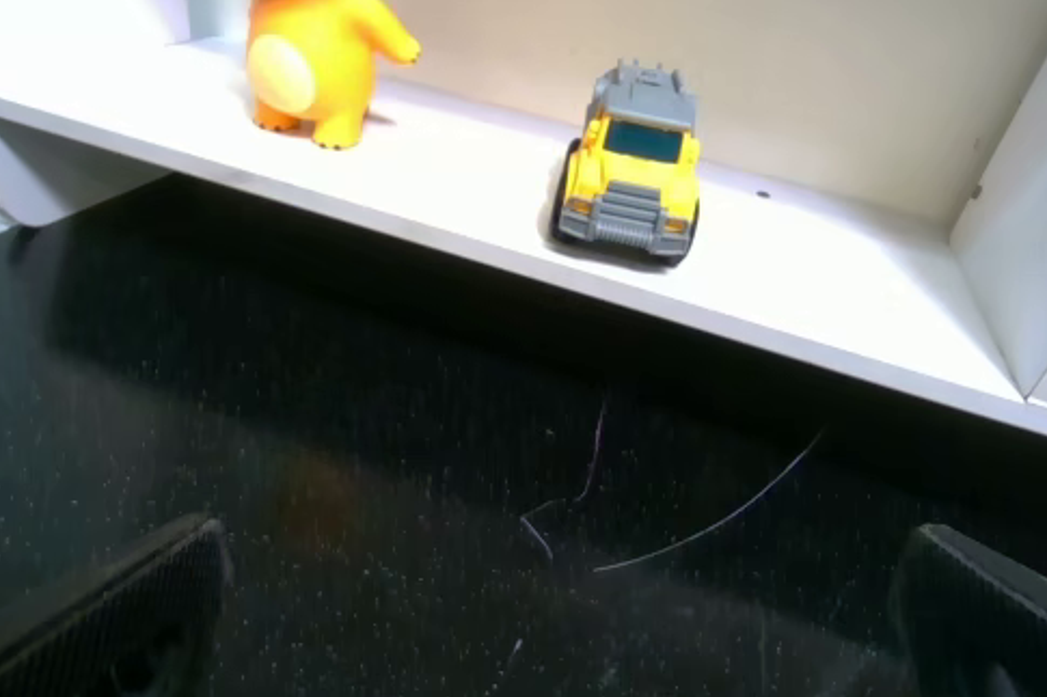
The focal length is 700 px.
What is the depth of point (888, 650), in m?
0.277
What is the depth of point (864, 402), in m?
0.415
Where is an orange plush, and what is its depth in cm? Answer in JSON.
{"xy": [327, 22], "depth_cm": 34.1}
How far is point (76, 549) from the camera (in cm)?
25.8
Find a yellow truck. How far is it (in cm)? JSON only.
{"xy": [629, 182], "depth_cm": 28.7}
